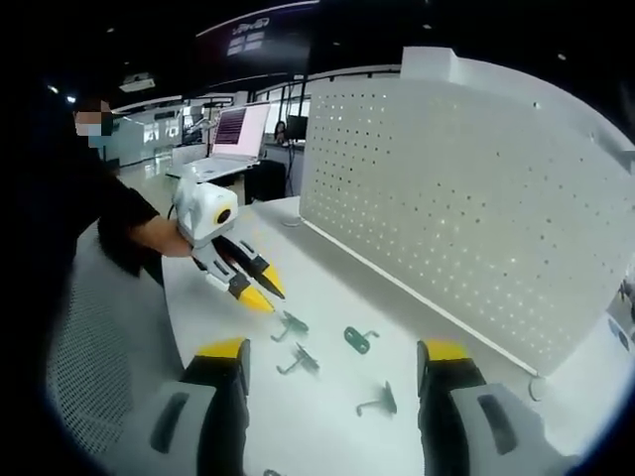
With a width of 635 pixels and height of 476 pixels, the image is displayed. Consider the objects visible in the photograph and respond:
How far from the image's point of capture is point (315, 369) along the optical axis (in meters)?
0.223

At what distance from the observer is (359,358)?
243 mm

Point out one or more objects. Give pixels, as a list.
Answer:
- smooth white tabletop (327, 426)

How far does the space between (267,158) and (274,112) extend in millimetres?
3541

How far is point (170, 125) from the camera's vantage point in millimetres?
3597

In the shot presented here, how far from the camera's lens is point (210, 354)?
8.1 centimetres

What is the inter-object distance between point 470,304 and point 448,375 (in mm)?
281

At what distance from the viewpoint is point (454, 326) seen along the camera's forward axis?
0.296 m

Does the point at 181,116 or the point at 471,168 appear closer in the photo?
the point at 471,168

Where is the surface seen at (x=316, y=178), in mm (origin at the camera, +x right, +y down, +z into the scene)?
(-32, -154, 487)

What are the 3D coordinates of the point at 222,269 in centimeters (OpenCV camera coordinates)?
(-13.4, 3.3, 23.9)

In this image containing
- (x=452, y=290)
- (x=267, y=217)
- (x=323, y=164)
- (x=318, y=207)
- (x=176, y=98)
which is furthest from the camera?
(x=176, y=98)

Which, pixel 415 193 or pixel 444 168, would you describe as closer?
pixel 444 168

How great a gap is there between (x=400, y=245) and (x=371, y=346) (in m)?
0.184

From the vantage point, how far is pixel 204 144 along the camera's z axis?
3153mm

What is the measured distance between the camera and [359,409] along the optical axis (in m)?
0.180

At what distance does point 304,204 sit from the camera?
55.0cm

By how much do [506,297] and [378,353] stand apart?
214 millimetres
